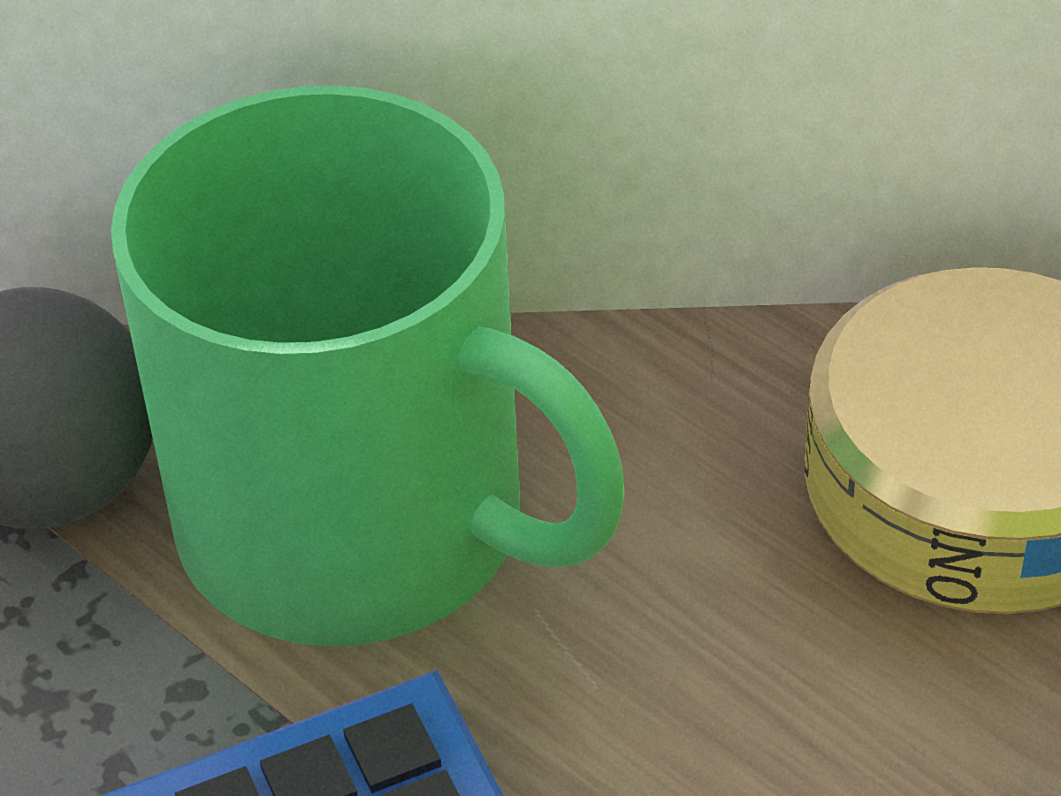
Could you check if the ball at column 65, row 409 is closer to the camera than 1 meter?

Yes.

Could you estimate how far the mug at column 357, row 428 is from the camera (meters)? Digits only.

0.514

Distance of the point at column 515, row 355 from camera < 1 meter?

Yes.

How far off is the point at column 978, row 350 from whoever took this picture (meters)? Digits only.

0.575

